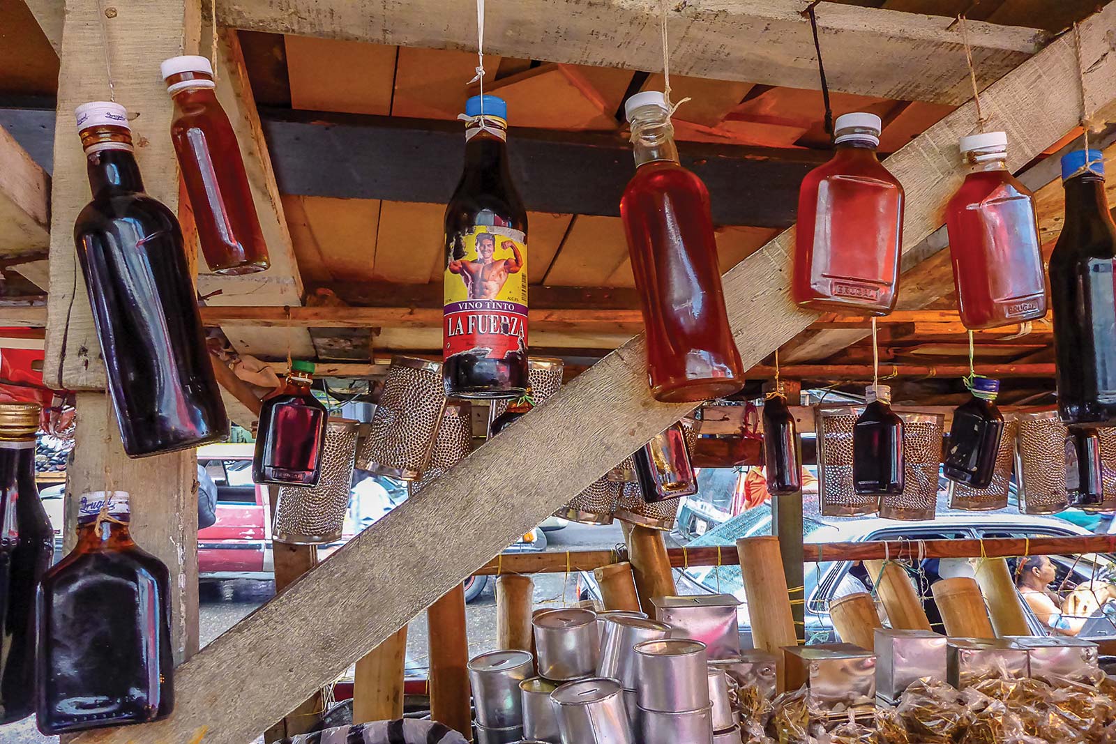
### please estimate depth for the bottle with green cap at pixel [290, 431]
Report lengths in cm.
134.8 centimeters.

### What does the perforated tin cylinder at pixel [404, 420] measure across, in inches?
4.1 inches or so.

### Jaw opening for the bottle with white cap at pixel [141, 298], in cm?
Looks like 7.3 centimeters.

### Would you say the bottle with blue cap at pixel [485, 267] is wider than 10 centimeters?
no

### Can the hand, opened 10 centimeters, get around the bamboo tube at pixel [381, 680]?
yes

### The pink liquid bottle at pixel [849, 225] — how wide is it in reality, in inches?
About 3.7 inches, judging by the image.

